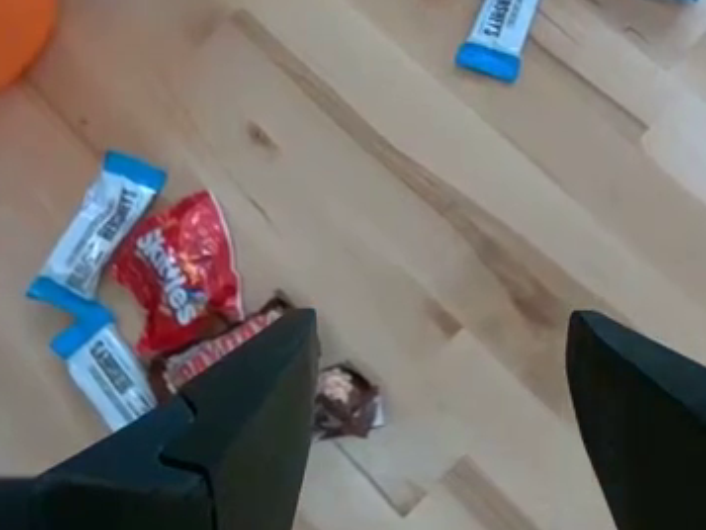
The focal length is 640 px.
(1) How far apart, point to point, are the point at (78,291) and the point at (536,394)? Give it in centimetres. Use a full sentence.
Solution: The point at (78,291) and the point at (536,394) sit about 24.5 cm from each other.
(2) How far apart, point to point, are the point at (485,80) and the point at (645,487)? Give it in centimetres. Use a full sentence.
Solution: The point at (485,80) and the point at (645,487) sit about 30.1 cm from each other.
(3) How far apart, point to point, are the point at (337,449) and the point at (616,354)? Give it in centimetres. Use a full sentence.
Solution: The point at (337,449) and the point at (616,354) sit about 26.0 cm from each other.
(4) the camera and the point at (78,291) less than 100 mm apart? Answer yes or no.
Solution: No
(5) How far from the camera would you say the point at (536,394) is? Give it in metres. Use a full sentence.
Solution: The distance from the camera to the point at (536,394) is 0.316 m.
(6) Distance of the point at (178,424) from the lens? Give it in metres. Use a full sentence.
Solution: The point at (178,424) is at a depth of 0.070 m.
